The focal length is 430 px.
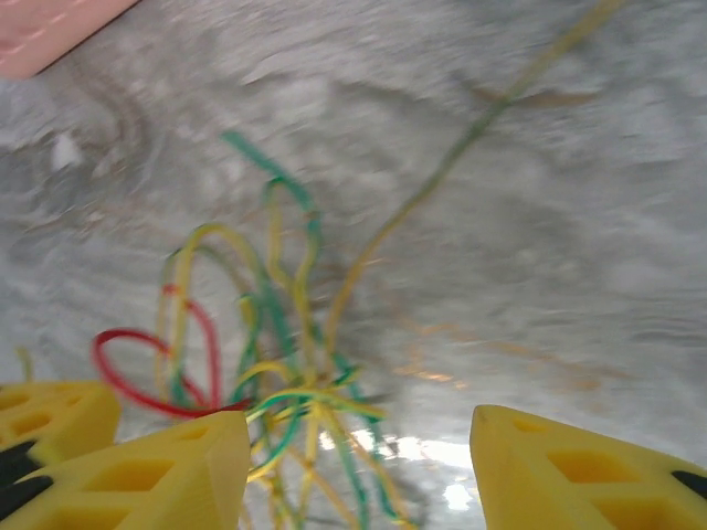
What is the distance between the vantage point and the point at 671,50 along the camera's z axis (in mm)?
108

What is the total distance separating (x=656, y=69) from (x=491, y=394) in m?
0.10

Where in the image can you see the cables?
(292, 366)

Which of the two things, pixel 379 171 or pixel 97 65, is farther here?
pixel 97 65

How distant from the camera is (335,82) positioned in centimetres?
14.6

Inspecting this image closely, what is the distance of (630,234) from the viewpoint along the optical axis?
114 millimetres

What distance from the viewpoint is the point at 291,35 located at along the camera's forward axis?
152 mm

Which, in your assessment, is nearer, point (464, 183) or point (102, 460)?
point (102, 460)

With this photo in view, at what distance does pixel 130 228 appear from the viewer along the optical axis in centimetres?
19.3

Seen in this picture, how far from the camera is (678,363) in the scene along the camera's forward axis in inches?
4.40

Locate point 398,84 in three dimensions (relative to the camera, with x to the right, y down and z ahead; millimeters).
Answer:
(14, -58, 137)

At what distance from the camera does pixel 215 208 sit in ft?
0.56

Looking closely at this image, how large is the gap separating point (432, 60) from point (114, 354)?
18.8cm

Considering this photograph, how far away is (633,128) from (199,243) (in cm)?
15.4

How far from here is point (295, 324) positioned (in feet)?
0.53

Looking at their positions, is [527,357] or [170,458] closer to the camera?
[170,458]

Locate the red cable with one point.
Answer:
(148, 403)

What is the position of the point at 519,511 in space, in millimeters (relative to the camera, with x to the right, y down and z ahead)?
(26, 40, 69)

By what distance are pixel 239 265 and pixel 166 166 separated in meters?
0.06
